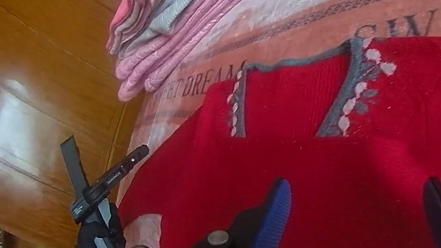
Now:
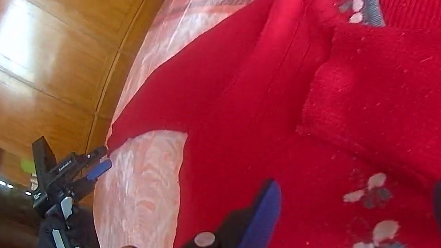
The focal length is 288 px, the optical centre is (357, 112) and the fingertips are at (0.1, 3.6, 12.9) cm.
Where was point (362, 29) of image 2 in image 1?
[233, 140]
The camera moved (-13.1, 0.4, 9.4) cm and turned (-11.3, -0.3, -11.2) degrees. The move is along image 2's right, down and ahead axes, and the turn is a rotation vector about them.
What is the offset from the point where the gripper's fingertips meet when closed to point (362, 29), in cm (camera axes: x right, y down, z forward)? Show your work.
Match in image 1: (233, 140)
Lens distortion: too large to triangulate
Depth by eye: about 18.5 cm
Right of the camera: about 0.3 cm
Down from the camera: about -5.5 cm
Offset = (right, down, depth) - fingertips = (0.3, -5.5, 18.5) - (0.1, 3.6, 12.9) = (0.2, -9.1, 5.6) cm
Would the fingertips close on that exact spot? no
